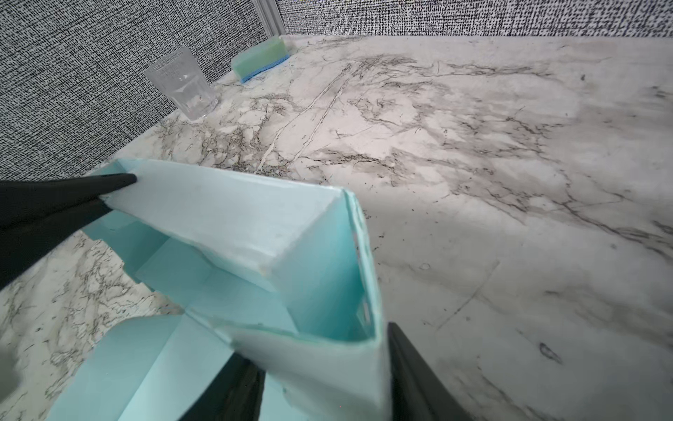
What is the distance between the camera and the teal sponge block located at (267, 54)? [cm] 46.4
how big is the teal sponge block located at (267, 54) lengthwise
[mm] 111
